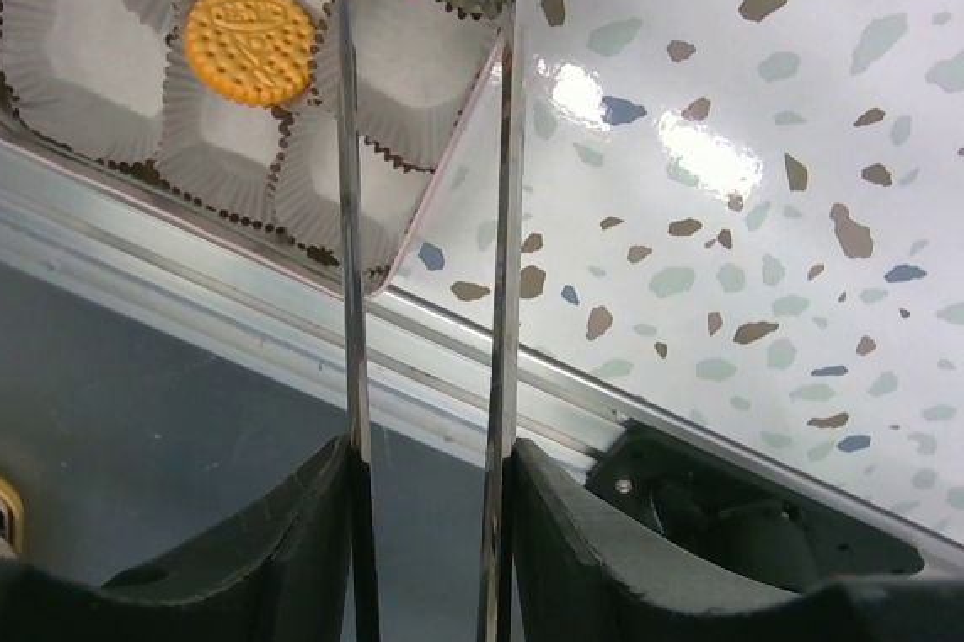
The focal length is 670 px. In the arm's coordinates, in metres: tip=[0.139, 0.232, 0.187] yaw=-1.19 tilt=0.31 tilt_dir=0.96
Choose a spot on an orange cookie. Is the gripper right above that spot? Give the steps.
Orange cookie: at (250, 34)
Spot straight below the gripper: (505, 180)
Offset right in the image ≈ -0.095 m
Offset up in the image ≈ 0.063 m
Image right, in the arm's axes = (cos(yaw), sin(yaw)) = (cos(-1.19), sin(-1.19)) = (0.372, -0.928)
Image up, in the arm's axes = (-sin(yaw), cos(yaw)) = (0.928, 0.372)
Move = offset right * image right + offset up * image up = -0.095 * (0.372, -0.928) + 0.063 * (0.928, 0.372) = (0.023, 0.112) m
New position = tip + move = (0.139, 0.232) + (0.023, 0.112) = (0.162, 0.344) m
Distance to move = sqrt(0.023^2 + 0.112^2) = 0.114 m
Lined up (within 0.02 m)? 0.114 >= 0.02, so no
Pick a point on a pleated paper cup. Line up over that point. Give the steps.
Pleated paper cup: at (81, 64)
Spot straight below the gripper: (505, 180)
Offset right in the image ≈ -0.185 m
Offset up in the image ≈ 0.045 m
Image right, in the arm's axes = (cos(yaw), sin(yaw)) = (cos(-1.19), sin(-1.19)) = (0.372, -0.928)
Image up, in the arm's axes = (-sin(yaw), cos(yaw)) = (0.928, 0.372)
Move = offset right * image right + offset up * image up = -0.185 * (0.372, -0.928) + 0.045 * (0.928, 0.372) = (-0.027, 0.188) m
New position = tip + move = (0.139, 0.232) + (-0.027, 0.188) = (0.112, 0.420) m
Distance to move = sqrt((-0.027)^2 + 0.188^2) = 0.190 m
Lined up before moving (within 0.02 m)? 0.190 >= 0.02, so no
